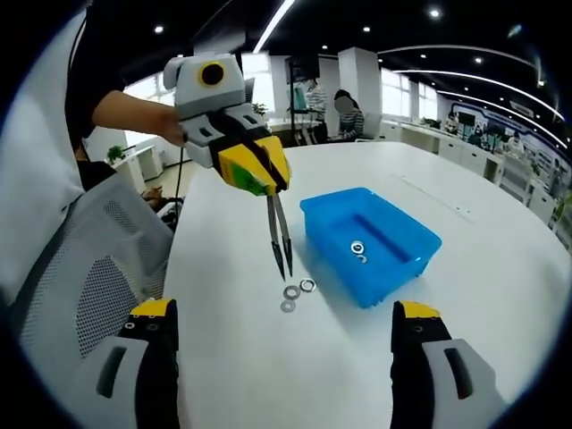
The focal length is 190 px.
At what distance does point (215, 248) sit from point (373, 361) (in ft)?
0.823

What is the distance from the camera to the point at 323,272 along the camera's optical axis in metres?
0.221

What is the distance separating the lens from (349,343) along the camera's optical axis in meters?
0.140

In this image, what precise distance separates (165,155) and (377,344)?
490.0 centimetres

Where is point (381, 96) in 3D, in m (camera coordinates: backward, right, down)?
(-3.437, 2.275, -2.956)

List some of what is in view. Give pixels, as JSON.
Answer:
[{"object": "tweezers", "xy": [283, 223]}]

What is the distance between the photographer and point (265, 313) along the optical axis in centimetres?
17.7

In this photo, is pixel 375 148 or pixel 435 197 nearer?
pixel 435 197

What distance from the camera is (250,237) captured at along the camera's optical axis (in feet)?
0.950

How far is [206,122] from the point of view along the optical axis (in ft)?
0.500

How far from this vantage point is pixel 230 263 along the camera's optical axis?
24.3cm

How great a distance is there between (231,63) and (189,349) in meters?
0.289

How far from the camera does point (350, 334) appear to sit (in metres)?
0.148

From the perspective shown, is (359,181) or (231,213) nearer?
(231,213)

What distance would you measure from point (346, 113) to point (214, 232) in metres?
2.237

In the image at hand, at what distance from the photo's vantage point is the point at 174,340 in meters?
0.070

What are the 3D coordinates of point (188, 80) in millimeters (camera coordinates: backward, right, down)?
(-125, -93, -130)

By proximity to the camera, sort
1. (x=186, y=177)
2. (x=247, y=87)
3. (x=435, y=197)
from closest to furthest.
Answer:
1. (x=435, y=197)
2. (x=247, y=87)
3. (x=186, y=177)
